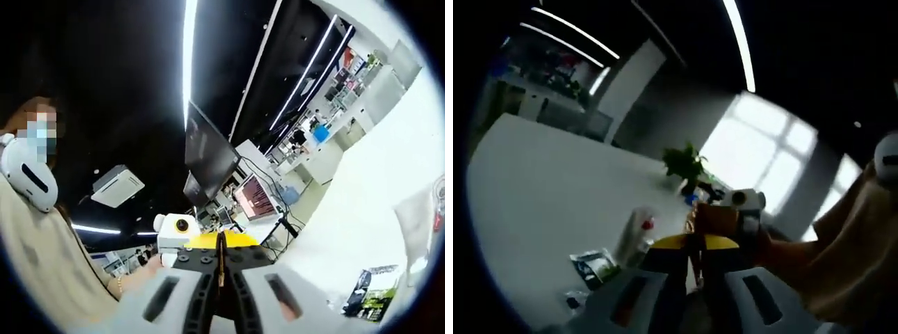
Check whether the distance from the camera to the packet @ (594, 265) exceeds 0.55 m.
nope
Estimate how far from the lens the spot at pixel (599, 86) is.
2.11 m from the camera.
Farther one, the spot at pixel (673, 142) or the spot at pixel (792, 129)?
The spot at pixel (673, 142) is deeper.
